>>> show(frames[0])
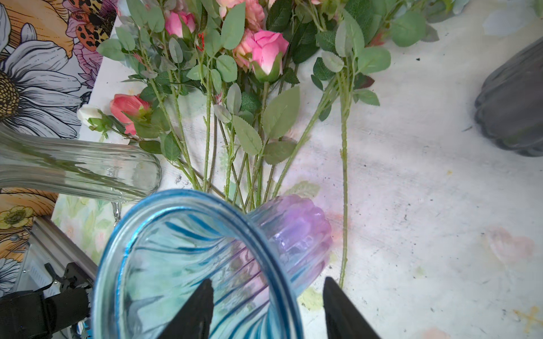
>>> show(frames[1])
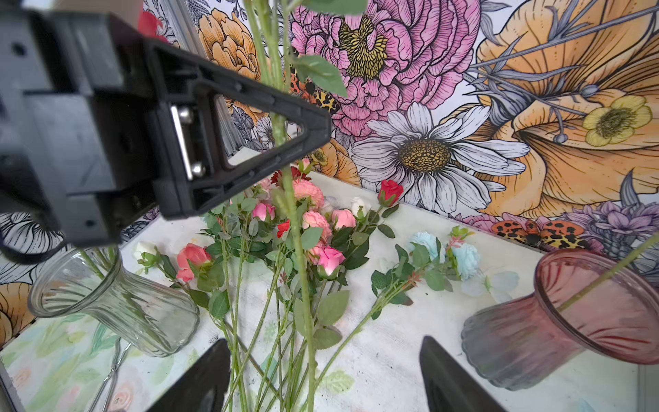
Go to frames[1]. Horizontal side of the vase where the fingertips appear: left
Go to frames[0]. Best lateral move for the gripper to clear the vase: right.
